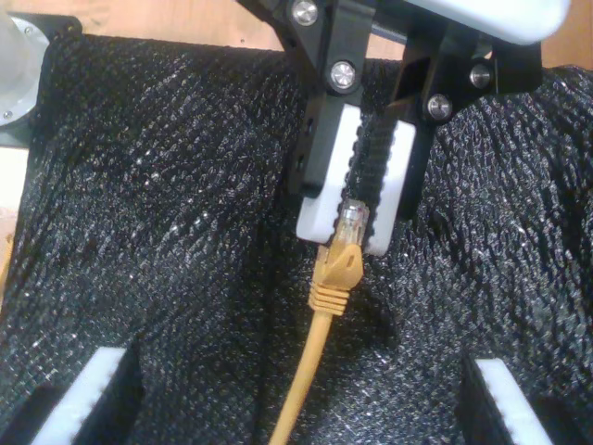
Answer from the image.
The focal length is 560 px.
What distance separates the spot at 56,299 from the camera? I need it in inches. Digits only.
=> 18.4
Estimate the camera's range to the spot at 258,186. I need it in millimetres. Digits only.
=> 479
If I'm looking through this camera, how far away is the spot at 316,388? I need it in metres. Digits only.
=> 0.449
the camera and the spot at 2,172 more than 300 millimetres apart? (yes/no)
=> yes
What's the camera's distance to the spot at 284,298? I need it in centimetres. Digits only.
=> 46.2
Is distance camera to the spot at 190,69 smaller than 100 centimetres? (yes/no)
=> yes
